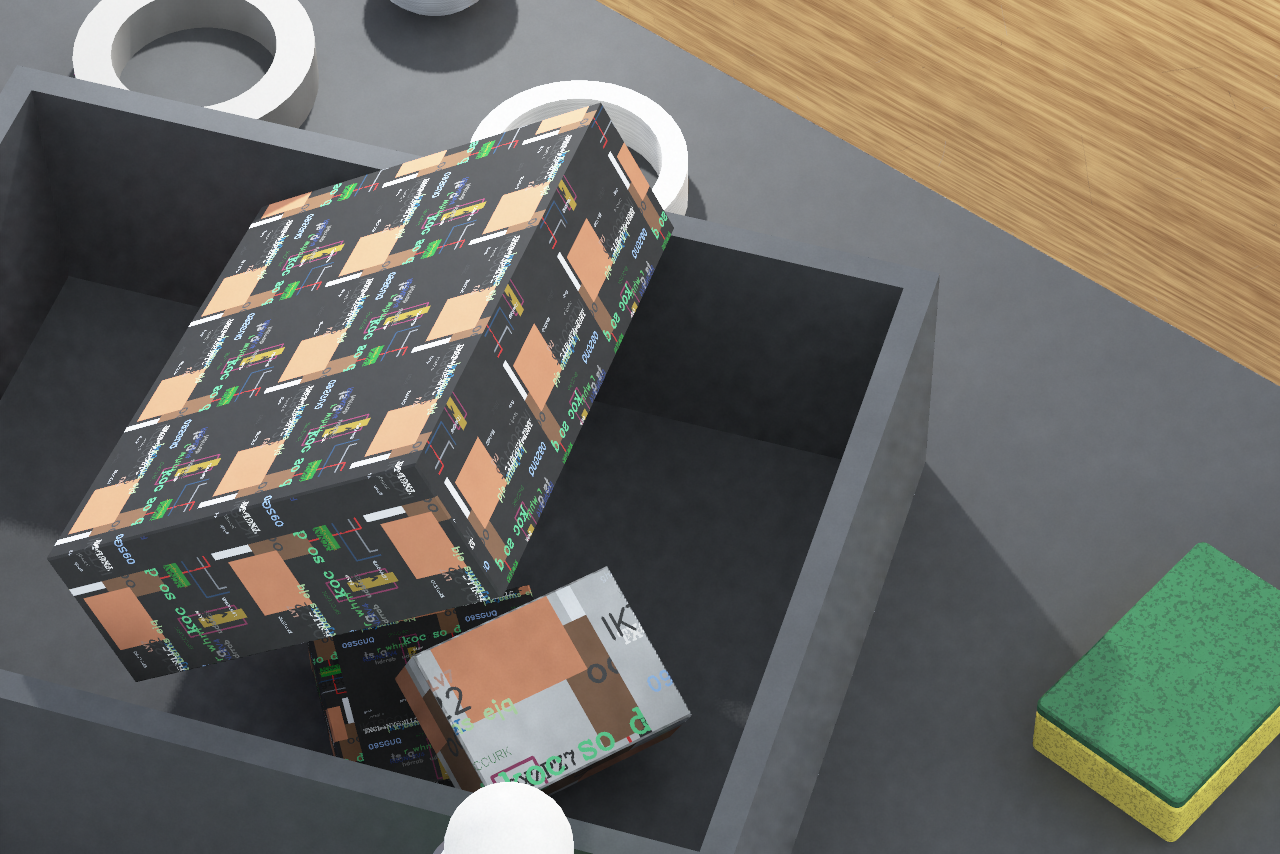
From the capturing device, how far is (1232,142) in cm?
203.7

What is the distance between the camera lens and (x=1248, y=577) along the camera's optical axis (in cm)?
148.3

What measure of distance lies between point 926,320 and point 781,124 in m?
0.249

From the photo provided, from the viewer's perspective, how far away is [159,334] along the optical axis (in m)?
1.609

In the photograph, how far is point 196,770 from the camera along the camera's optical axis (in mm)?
1341

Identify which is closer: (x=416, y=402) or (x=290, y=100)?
(x=416, y=402)

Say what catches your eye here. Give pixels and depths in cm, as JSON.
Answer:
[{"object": "box", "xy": [369, 401], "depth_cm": 133.5}]

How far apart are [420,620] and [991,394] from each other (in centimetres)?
27.6

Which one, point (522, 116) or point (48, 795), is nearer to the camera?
point (48, 795)

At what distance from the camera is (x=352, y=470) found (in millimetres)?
1298

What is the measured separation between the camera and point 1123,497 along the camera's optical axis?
5.083 ft

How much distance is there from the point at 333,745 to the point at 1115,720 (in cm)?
30.7

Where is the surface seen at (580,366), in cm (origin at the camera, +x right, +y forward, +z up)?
(-2.2, 138.9, 2.3)

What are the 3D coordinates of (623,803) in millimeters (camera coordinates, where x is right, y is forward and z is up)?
(-6, 1452, -148)

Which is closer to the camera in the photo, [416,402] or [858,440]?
[416,402]

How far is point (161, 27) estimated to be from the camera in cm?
172.5

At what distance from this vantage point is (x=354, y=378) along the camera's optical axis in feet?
4.450

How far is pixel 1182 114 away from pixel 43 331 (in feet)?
2.378
